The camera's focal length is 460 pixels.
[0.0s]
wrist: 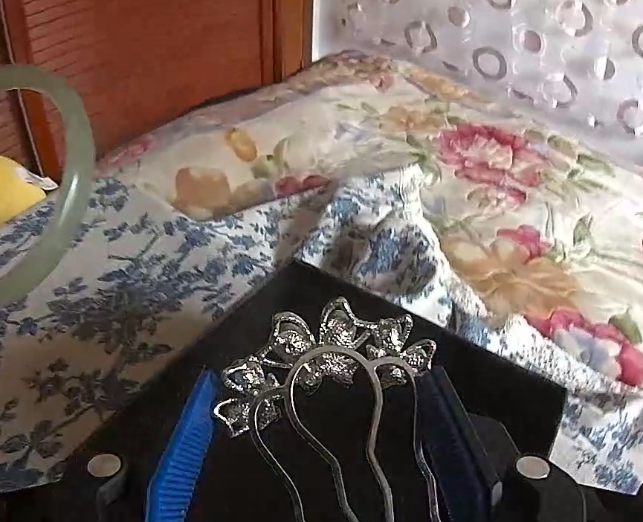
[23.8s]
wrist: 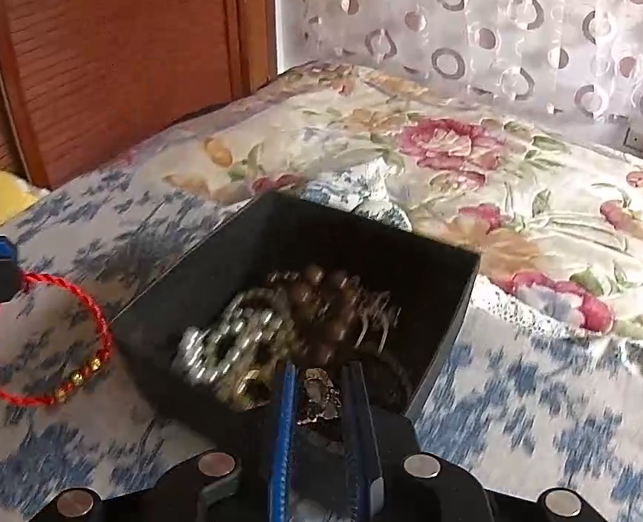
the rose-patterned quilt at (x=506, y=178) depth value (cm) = 93.7
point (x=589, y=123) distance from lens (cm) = 165.8
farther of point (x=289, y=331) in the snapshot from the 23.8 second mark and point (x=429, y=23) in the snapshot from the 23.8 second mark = point (x=429, y=23) in the snapshot from the 23.8 second mark
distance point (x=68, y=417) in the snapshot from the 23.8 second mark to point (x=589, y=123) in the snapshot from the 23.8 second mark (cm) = 205.0
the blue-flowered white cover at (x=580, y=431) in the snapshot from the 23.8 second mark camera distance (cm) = 19.4
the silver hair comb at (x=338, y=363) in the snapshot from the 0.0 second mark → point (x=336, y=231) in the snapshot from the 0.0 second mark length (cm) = 53.7
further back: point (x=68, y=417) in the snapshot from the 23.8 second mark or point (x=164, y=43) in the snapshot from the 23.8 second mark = point (x=164, y=43) in the snapshot from the 23.8 second mark
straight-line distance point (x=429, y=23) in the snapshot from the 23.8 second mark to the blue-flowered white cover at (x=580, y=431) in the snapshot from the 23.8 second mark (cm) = 198.0
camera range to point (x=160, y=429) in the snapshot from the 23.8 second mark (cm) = 20.5
